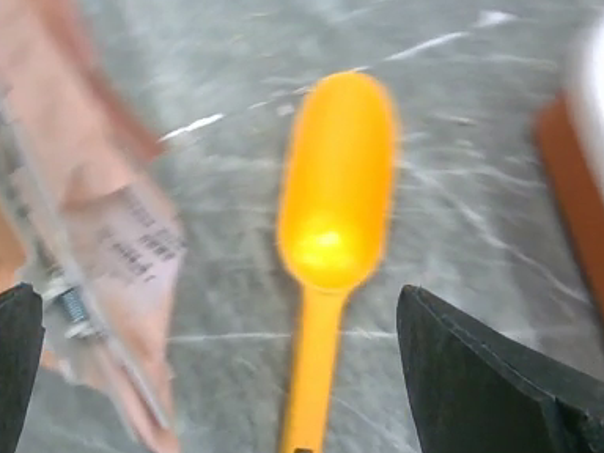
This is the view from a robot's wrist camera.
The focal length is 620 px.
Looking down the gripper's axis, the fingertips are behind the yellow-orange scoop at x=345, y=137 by 17.6 cm.
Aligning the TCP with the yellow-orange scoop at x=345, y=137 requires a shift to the right.
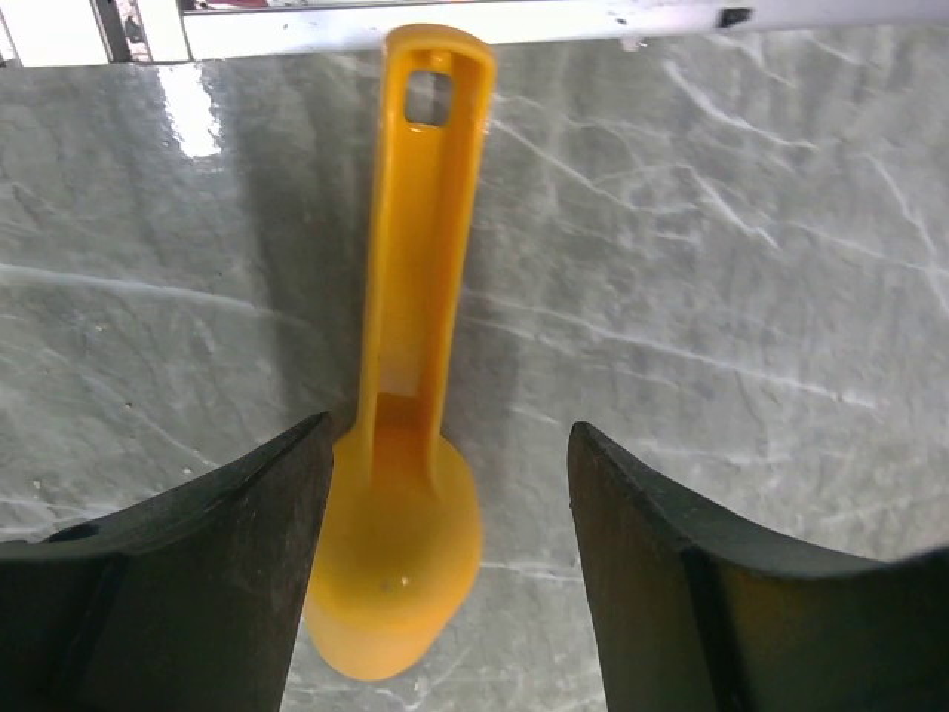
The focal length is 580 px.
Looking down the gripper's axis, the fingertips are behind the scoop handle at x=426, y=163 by 4.7 cm.
